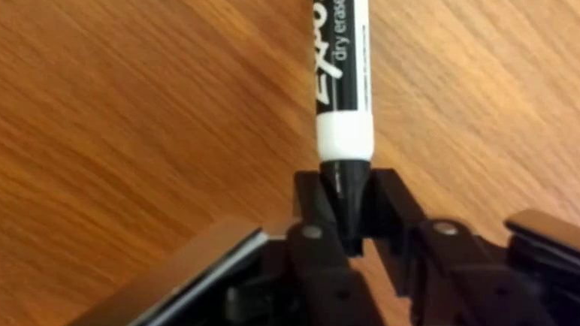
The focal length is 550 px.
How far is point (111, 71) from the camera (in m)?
0.202
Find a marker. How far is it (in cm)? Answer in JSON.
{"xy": [336, 13], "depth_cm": 17.0}
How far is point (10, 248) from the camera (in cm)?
21.3
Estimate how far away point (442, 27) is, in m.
0.208
